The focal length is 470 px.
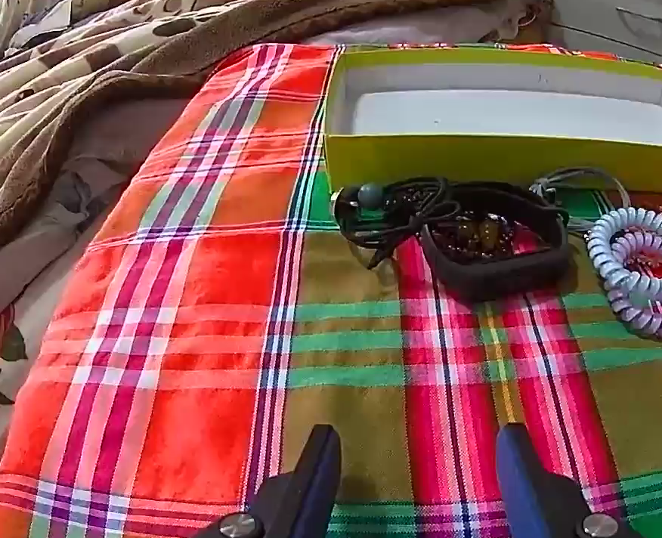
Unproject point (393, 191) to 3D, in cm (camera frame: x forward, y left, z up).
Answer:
(21.5, -2.9, 3.7)

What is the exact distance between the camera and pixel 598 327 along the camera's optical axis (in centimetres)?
16.0

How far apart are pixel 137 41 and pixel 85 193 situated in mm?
460

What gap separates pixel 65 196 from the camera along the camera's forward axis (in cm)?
42.2

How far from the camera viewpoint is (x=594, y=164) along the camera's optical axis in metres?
0.212

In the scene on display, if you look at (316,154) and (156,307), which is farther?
(316,154)

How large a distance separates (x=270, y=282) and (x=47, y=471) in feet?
0.403

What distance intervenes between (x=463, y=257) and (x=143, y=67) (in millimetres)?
500

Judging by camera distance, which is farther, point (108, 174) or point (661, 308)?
point (108, 174)

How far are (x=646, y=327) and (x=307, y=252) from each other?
0.149 m

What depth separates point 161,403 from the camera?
0.161 metres

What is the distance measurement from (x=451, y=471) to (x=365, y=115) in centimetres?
24.7

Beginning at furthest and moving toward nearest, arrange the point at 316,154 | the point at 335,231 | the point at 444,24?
the point at 444,24 → the point at 316,154 → the point at 335,231

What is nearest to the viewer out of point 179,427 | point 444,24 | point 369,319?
point 179,427

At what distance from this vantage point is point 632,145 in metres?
0.200

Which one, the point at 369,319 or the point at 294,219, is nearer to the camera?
the point at 369,319

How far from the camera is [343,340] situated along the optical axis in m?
0.173

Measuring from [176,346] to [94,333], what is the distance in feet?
0.151

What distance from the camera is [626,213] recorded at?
0.587 feet

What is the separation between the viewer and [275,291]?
0.196 m

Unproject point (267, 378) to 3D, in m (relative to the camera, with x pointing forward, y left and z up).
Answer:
(0.164, 0.024, -0.039)

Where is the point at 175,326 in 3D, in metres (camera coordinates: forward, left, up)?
(0.187, 0.066, -0.022)

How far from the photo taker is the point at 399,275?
0.635 feet
